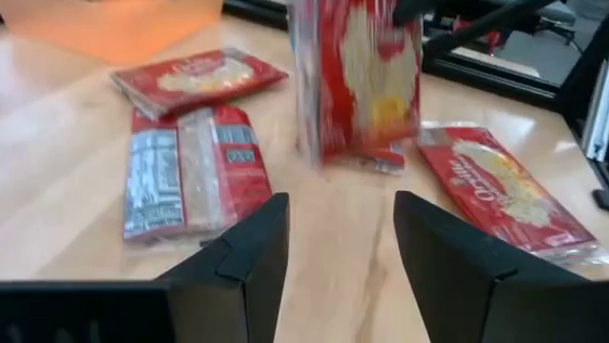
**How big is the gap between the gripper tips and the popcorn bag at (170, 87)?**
about 29.7 cm

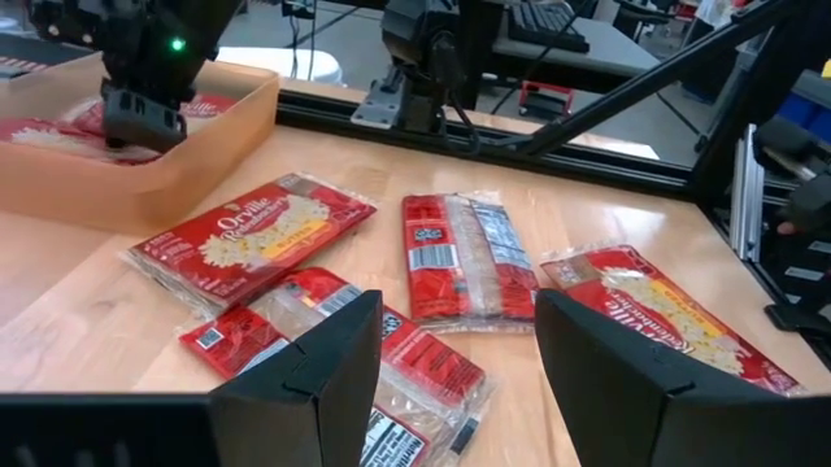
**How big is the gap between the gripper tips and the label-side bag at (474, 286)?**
about 21.0 cm

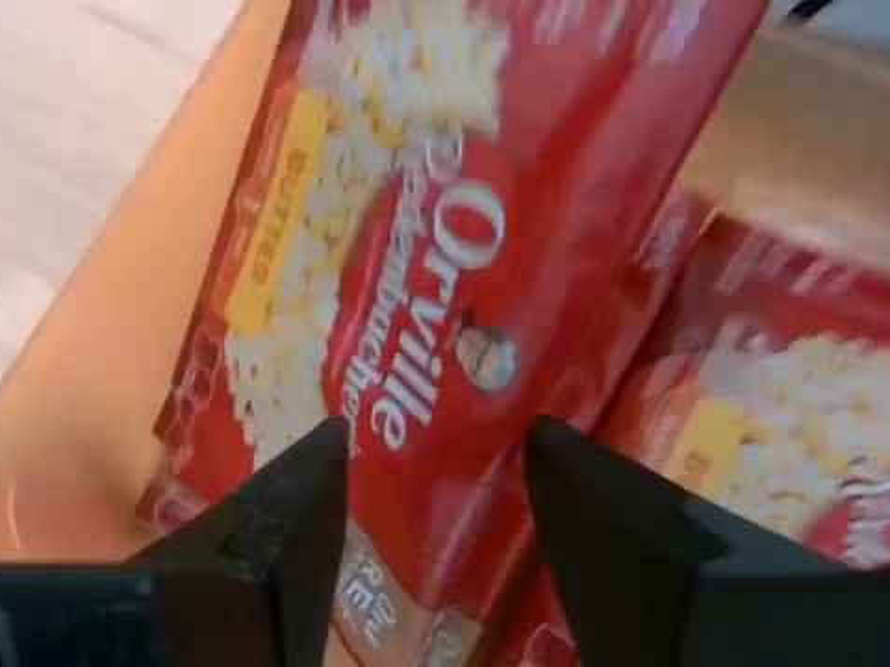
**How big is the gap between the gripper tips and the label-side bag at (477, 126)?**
about 5.5 cm

